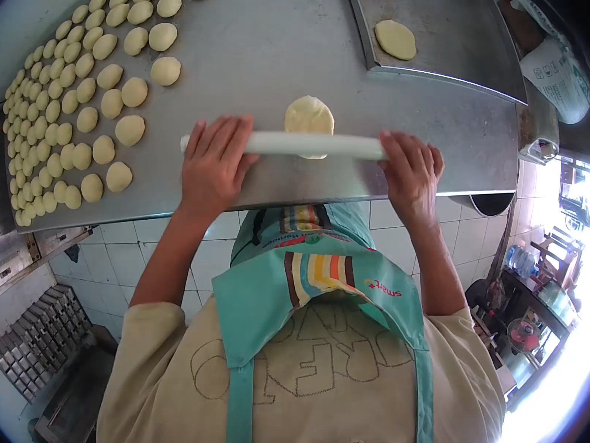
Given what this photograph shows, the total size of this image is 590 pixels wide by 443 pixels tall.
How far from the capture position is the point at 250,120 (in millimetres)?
283

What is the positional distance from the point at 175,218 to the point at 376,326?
292mm

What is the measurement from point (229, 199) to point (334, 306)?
19.4cm

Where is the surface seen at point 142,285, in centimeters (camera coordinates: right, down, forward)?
(-22.6, 9.9, 27.4)

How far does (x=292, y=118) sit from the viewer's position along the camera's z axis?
1.128ft

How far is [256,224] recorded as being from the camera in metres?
0.483

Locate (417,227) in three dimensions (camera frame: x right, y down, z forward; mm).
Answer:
(186, 10, 308)

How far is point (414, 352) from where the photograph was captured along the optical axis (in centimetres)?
17.2

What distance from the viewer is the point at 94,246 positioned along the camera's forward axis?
4.580 ft

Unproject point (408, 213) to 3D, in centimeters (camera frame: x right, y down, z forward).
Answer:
(17.0, -1.1, 31.0)

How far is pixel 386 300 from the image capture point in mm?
242

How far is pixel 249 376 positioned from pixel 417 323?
0.185 metres

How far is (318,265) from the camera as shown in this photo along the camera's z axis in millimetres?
295

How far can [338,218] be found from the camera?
0.515 meters

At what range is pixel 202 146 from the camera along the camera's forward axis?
272mm

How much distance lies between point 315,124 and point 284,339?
312 millimetres
